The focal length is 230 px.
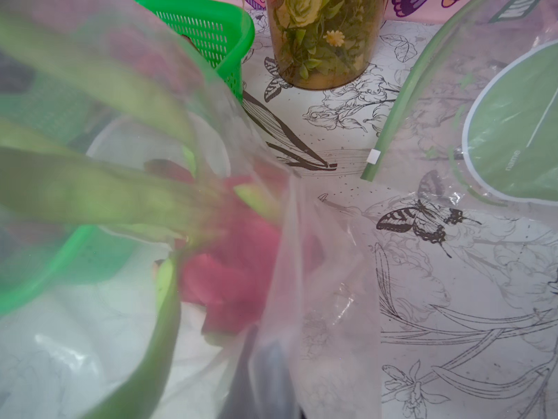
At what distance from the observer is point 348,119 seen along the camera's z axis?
12.29 inches

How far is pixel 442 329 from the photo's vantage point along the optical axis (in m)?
0.211

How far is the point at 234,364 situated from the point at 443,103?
0.314 m

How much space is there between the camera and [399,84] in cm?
32.7

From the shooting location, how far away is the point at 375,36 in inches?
12.26

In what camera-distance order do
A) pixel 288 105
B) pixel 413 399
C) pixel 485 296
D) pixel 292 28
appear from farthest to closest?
pixel 288 105 → pixel 292 28 → pixel 485 296 → pixel 413 399

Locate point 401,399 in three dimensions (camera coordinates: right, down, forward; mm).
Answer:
(95, 138, 194)

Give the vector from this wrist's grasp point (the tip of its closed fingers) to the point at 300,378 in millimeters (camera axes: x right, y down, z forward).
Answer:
(25, 85, 109)

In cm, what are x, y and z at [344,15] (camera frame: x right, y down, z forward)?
(7.0, -19.8, 26.0)

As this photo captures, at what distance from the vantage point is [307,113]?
0.325m

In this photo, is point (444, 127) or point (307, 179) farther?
point (307, 179)

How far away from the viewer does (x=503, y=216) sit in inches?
9.60

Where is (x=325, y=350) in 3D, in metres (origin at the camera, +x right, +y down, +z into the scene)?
(0.040, 0.115, 0.211)

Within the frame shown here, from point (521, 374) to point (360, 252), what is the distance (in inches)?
5.34

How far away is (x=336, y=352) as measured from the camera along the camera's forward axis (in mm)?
211

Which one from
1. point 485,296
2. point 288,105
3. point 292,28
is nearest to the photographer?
point 485,296

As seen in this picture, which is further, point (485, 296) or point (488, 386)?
point (485, 296)

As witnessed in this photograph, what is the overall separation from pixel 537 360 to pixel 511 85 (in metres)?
0.197

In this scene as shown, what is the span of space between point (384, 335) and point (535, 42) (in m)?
0.246

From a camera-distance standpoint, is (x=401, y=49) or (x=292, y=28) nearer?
(x=292, y=28)

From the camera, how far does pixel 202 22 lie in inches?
12.16

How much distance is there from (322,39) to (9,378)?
486 mm

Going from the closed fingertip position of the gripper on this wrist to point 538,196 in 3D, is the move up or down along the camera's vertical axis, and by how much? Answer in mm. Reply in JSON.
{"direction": "up", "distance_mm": 58}

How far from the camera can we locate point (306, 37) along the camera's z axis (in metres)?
0.284

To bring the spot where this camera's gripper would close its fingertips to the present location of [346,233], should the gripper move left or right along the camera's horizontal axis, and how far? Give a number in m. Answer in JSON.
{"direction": "right", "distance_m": 0.076}

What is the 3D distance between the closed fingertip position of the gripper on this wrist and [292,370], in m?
0.139

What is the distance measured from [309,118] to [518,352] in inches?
11.41
